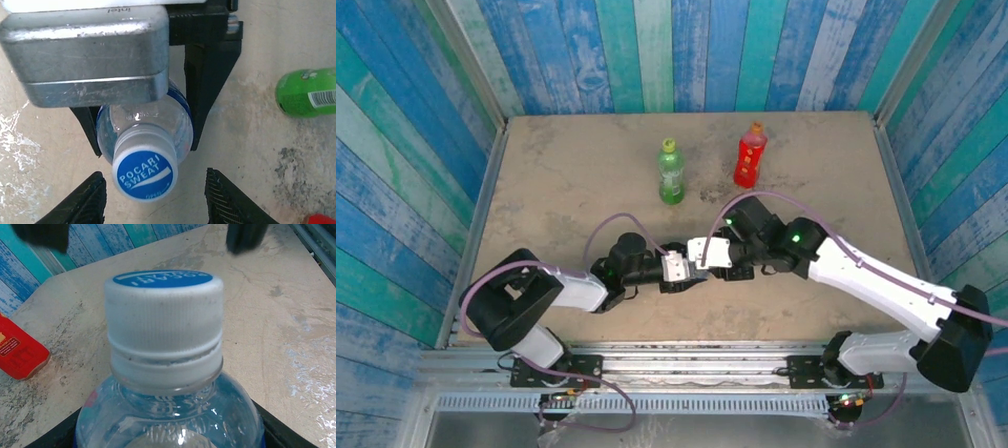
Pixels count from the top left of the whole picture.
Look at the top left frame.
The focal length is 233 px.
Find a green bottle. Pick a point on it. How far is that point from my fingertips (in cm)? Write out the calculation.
Where the fingertips would meet: at (156, 183), depth: about 9.6 cm
Green bottle: at (309, 90), depth: about 28.1 cm
Forward = object depth - fingertip depth = 28.1 - 9.6 = 18.5 cm
Right of the fingertips: about 19.1 cm
Down from the fingertips: about -4.9 cm
Total distance = sqrt(forward^2 + right^2 + down^2) = sqrt(18.5^2 + 19.1^2 + (-4.9)^2) = 27.0 cm
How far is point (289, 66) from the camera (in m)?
0.344
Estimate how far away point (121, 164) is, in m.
0.098
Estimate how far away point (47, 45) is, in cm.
5.3
